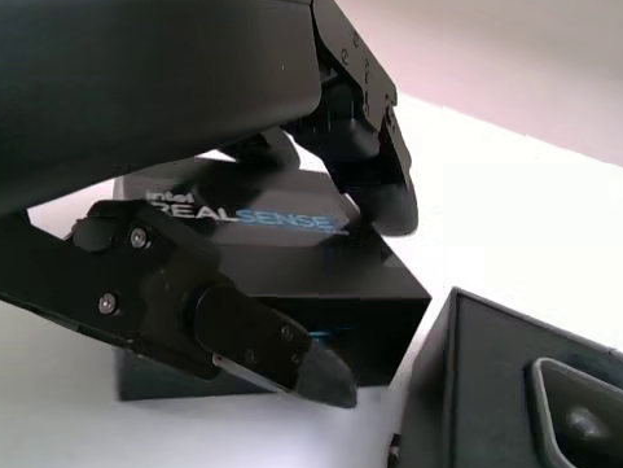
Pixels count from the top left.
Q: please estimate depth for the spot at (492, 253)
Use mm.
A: 270
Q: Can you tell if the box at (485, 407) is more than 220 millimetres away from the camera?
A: No.
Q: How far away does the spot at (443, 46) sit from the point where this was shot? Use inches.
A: 19
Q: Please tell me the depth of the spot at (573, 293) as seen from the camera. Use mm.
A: 261
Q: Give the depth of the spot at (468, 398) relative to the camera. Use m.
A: 0.12
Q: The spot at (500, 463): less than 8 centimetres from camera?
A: No.
